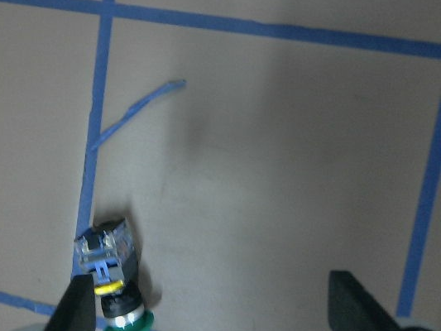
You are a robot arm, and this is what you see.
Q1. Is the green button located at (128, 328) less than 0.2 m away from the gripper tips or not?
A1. yes

